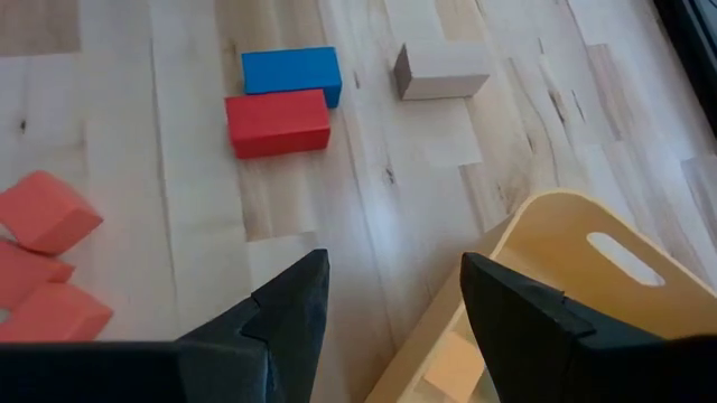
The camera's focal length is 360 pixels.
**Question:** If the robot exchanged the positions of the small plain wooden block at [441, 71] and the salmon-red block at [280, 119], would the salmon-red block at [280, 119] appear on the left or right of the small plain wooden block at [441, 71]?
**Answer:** right

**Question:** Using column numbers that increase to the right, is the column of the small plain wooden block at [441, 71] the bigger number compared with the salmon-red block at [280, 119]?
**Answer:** yes

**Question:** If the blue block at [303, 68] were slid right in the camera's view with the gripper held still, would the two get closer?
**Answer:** yes

